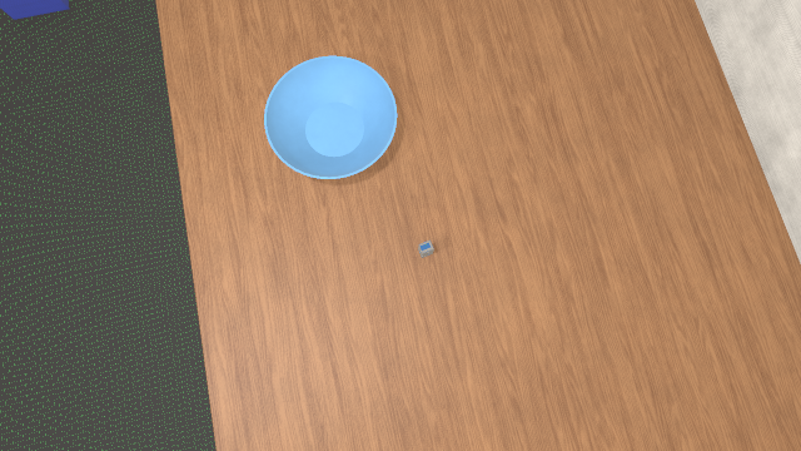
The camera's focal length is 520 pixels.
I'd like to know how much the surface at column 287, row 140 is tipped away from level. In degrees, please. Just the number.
43
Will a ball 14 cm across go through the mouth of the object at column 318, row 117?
yes
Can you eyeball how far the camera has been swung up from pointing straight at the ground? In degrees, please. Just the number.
13
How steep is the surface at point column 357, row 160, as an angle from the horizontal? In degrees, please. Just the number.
43
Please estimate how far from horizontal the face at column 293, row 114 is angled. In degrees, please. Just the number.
40
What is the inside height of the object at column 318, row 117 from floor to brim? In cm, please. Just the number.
6
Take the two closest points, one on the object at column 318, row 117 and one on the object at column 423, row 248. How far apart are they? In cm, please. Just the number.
17
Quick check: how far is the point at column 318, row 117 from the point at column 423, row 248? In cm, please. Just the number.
35
